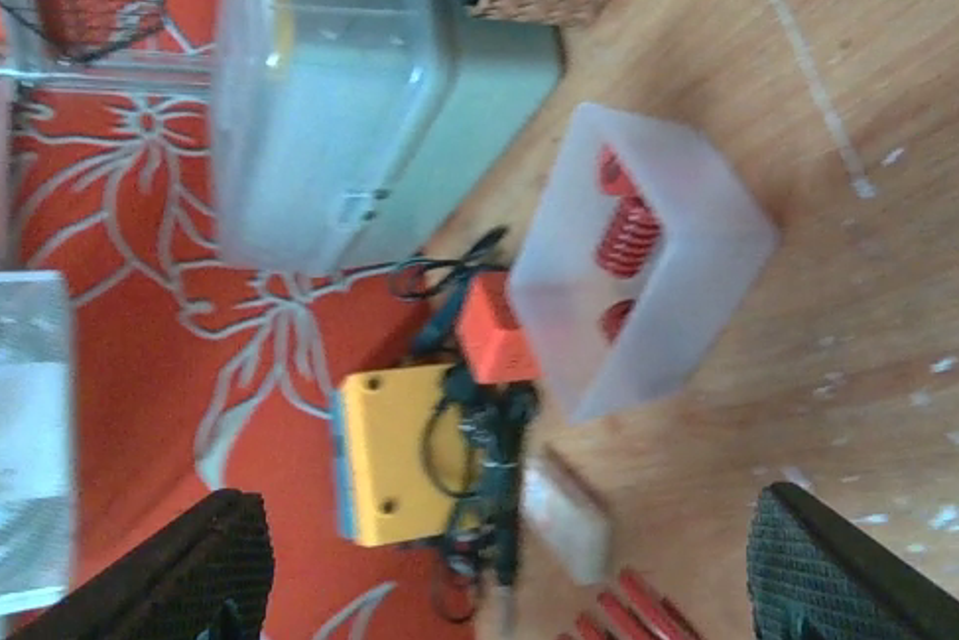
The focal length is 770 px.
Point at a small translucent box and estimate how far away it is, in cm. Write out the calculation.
Pixel: (631, 266)
Edge pixels: (579, 418), (694, 131)
Span in the image = √((694 - 579)² + (418 - 131)²) = 309 px
True span ≈ 16.5 cm
Distance = focal length · true span / span in the image = 770 · 16.5 / 309 = 41.1 cm
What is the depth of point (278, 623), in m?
0.730
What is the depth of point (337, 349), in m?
0.838
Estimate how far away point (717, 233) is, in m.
0.346
